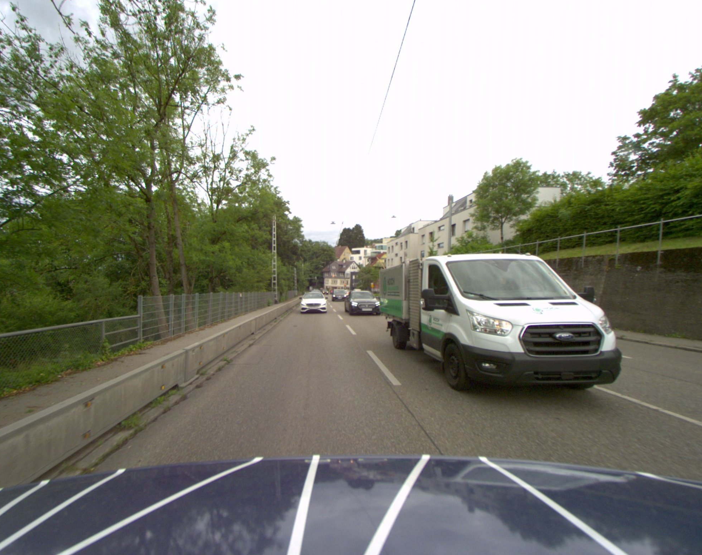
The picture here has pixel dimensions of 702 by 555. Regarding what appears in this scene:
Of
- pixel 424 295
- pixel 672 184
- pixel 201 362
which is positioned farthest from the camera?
pixel 672 184

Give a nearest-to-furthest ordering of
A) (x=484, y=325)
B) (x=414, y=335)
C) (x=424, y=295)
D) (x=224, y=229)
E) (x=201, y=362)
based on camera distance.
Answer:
1. (x=484, y=325)
2. (x=201, y=362)
3. (x=414, y=335)
4. (x=424, y=295)
5. (x=224, y=229)

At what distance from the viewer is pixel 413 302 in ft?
20.5

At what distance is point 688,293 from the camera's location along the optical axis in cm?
1171

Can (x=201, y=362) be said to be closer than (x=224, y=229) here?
Yes

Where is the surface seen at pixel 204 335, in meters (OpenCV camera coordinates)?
(-5.04, 2.00, 10.50)

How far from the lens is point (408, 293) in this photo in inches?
288

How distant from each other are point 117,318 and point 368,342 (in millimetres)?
24018

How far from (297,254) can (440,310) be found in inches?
1591

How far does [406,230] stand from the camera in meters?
68.0

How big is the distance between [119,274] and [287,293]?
791 inches

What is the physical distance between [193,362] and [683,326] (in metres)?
14.8

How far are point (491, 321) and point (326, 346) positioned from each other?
5.25 m

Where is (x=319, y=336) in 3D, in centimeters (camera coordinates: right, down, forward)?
(-120, 213, 1143)

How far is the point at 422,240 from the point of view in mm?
53313

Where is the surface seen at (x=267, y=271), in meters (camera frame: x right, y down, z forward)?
(-7.48, -0.48, 28.07)

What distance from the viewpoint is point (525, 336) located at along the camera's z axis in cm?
525

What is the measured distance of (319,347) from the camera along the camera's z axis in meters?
9.38

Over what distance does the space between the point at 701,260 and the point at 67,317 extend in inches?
1188

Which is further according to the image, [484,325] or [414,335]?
[414,335]

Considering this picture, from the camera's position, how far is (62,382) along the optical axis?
5.02 m

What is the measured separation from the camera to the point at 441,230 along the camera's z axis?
45.1 metres

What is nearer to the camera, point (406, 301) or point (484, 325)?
point (484, 325)
